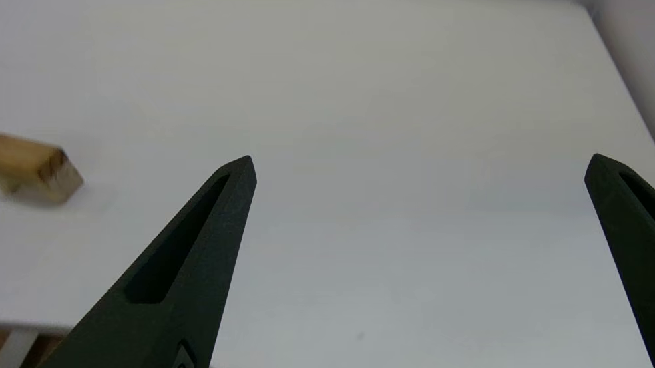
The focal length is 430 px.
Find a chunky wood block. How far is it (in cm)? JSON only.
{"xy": [23, 163], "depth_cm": 34.4}
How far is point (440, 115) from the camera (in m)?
0.475
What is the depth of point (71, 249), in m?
0.339
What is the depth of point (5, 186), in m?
0.366
